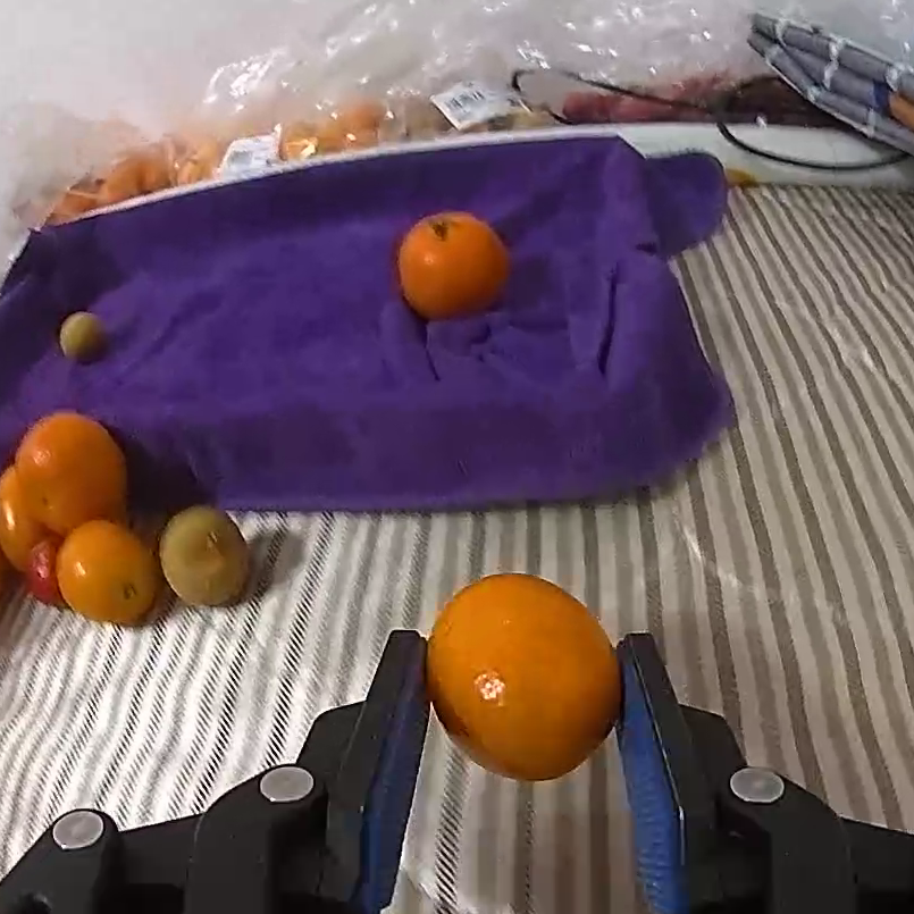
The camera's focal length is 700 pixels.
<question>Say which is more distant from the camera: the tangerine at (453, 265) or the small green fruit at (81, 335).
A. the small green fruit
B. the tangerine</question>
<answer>A</answer>
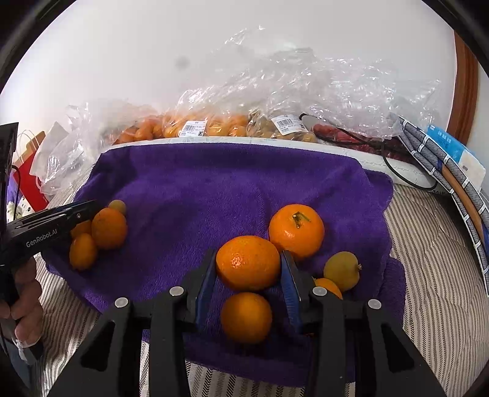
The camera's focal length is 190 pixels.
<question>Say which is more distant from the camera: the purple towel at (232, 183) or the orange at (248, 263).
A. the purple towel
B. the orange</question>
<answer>A</answer>
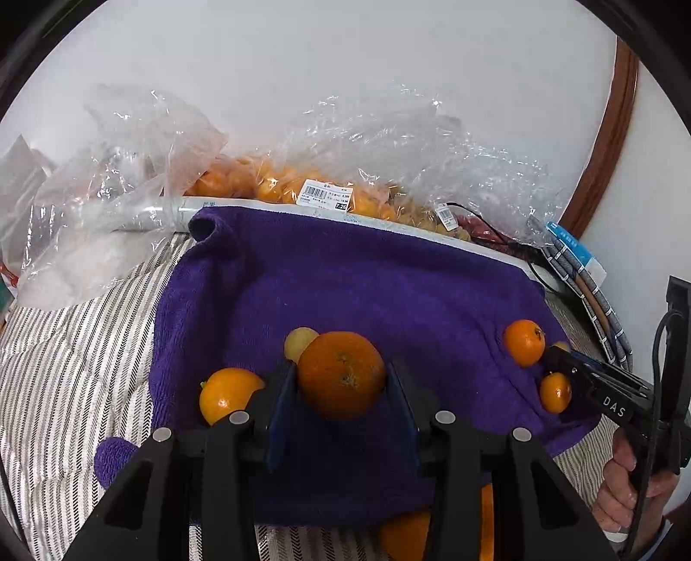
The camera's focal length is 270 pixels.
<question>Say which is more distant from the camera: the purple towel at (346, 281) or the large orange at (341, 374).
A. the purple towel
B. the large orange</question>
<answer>A</answer>
